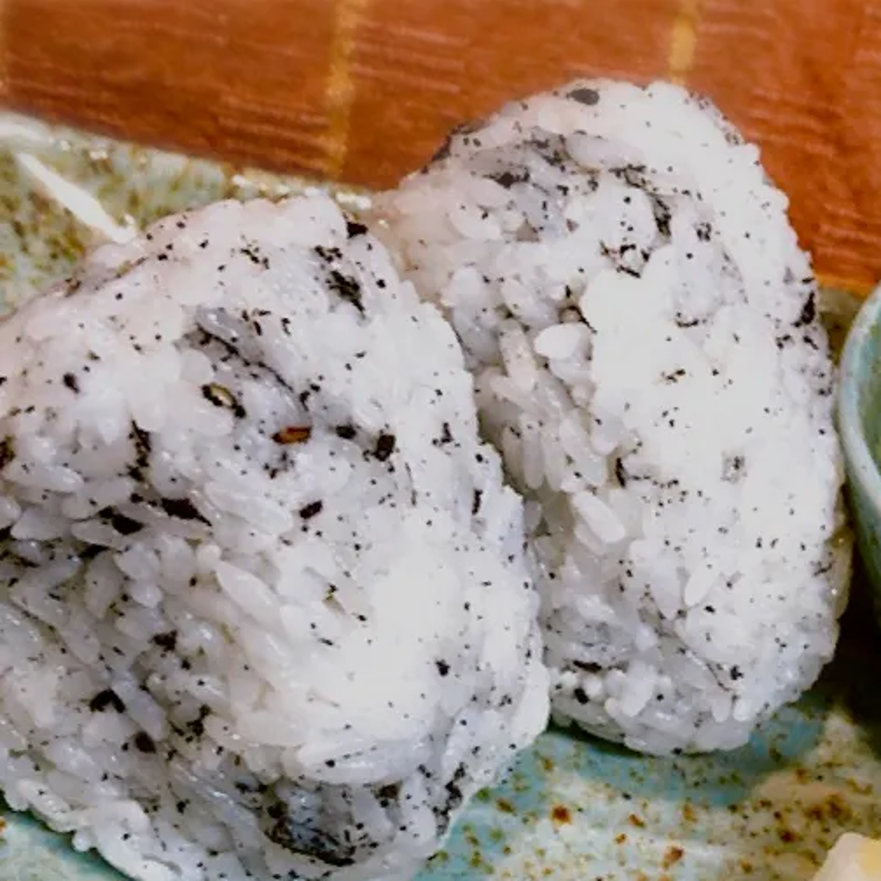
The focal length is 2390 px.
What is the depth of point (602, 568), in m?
0.24
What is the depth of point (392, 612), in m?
0.22
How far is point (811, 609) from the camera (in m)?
0.26
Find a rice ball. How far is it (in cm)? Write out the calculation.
Location: (647, 401)
Opposite edges: (558, 91), (742, 742)
Size in pixels = √((742 − 558)² + (742 − 91)²) = 677 px
Real size ≈ 6.9 cm
Distance = focal length × real size / size in pixels = 2390 × 6.9 / 677 = 24.4 cm
